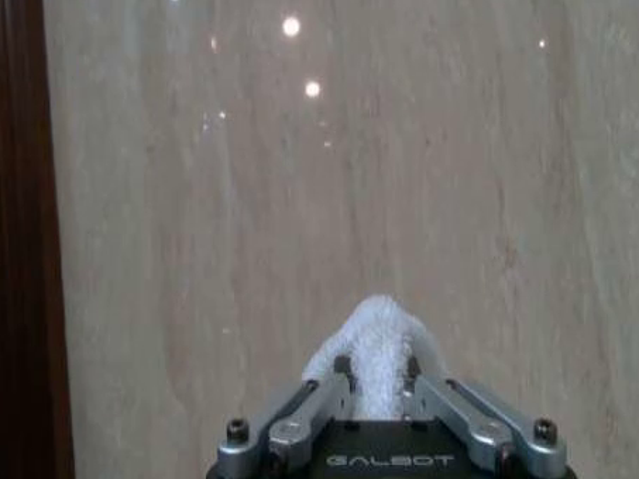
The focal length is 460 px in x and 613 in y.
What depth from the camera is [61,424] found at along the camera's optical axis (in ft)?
1.259

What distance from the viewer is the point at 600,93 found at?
36.6cm

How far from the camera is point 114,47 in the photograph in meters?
0.408

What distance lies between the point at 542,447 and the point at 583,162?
30.5 centimetres

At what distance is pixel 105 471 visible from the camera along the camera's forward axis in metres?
0.396

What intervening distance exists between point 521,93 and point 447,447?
30.7 centimetres

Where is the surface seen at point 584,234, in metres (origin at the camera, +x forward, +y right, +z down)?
(0.363, 0.220, -0.003)

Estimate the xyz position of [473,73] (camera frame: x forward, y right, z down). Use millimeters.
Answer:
(377, 131, -106)

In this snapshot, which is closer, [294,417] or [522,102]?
[294,417]

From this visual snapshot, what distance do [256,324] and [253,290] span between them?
0.021 meters

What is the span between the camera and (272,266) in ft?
1.273

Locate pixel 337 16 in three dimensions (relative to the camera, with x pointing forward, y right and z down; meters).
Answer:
(0.390, 0.017, -0.145)

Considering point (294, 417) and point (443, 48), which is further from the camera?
point (443, 48)

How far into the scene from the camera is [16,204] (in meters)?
0.391

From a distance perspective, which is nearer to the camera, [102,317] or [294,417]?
[294,417]

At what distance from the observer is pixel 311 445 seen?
0.436ft

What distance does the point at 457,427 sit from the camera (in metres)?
0.138

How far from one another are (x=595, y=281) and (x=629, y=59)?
0.475 ft

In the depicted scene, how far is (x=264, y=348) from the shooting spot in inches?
15.20

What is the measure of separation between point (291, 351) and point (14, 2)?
321 mm

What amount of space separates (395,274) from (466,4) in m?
0.184
